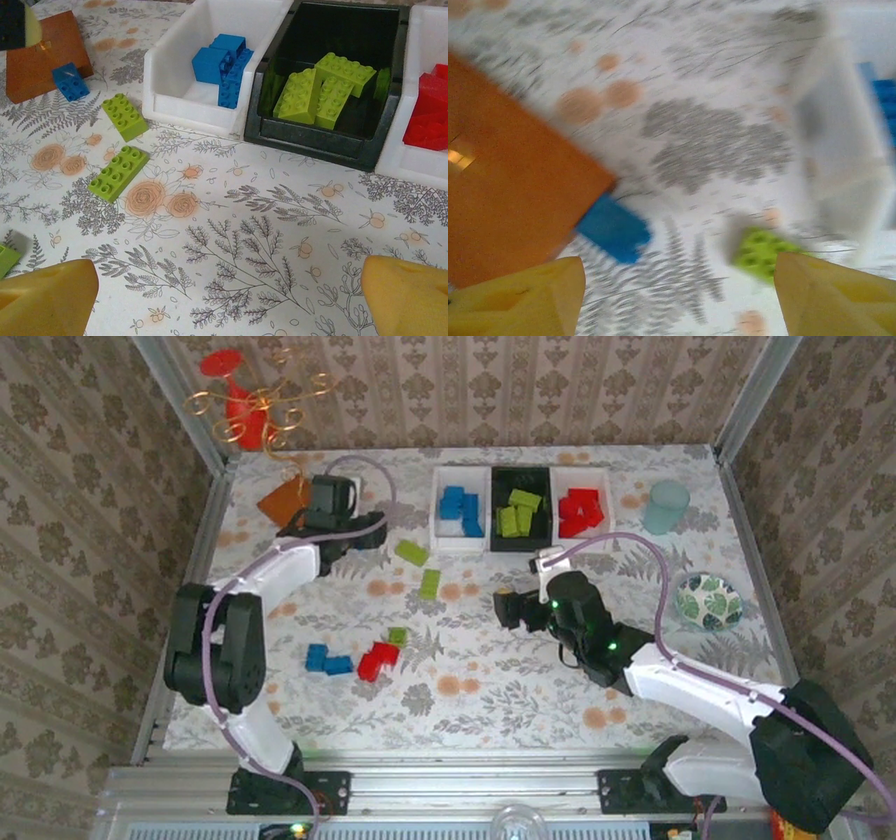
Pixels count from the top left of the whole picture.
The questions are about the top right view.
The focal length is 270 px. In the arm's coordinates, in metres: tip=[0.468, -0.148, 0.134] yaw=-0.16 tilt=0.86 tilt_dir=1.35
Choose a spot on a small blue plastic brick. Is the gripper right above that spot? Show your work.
Small blue plastic brick: at (613, 229)
Going straight down, the gripper lands at: (668, 277)
Gap right in the image ~ -0.037 m
Gap up in the image ~ 0.027 m
Image right, in the arm's axes = (cos(yaw), sin(yaw)) = (cos(-0.16), sin(-0.16)) = (0.987, -0.159)
Image up, in the arm's axes = (-sin(yaw), cos(yaw)) = (0.159, 0.987)
Move = gap right * image right + gap up * image up = -0.037 * (0.987, -0.159) + 0.027 * (0.159, 0.987) = (-0.032, 0.033) m
New position = tip + move = (0.468, -0.148) + (-0.032, 0.033) = (0.436, -0.115) m
Length of the move = sqrt((-0.032)**2 + 0.033**2) = 0.046 m
Lined up (within 0.02 m)? 0.046 >= 0.02, so no
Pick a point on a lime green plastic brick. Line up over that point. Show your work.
Lime green plastic brick: at (763, 253)
Going straight down, the gripper lands at: (668, 277)
Gap right in the image ~ 0.065 m
Gap up in the image ~ 0.014 m
Image right, in the arm's axes = (cos(yaw), sin(yaw)) = (cos(-0.16), sin(-0.16)) = (0.987, -0.159)
Image up, in the arm's axes = (-sin(yaw), cos(yaw)) = (0.159, 0.987)
Move = gap right * image right + gap up * image up = 0.065 * (0.987, -0.159) + 0.014 * (0.159, 0.987) = (0.066, 0.003) m
New position = tip + move = (0.468, -0.148) + (0.066, 0.003) = (0.534, -0.145) m
Length of the move = sqrt(0.066**2 + 0.003**2) = 0.066 m
Lined up before the move (within 0.02 m)? 0.066 >= 0.02, so no
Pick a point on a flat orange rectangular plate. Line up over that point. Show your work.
Flat orange rectangular plate: at (511, 175)
Going straight down, the gripper lands at: (668, 277)
Gap right in the image ~ -0.117 m
Gap up in the image ~ 0.069 m
Image right, in the arm's axes = (cos(yaw), sin(yaw)) = (cos(-0.16), sin(-0.16)) = (0.987, -0.159)
Image up, in the arm's axes = (-sin(yaw), cos(yaw)) = (0.159, 0.987)
Move = gap right * image right + gap up * image up = -0.117 * (0.987, -0.159) + 0.069 * (0.159, 0.987) = (-0.105, 0.087) m
New position = tip + move = (0.468, -0.148) + (-0.105, 0.087) = (0.363, -0.061) m
Length of the move = sqrt((-0.105)**2 + 0.087**2) = 0.136 m
Lined up before the move (within 0.02 m)? 0.136 >= 0.02, so no
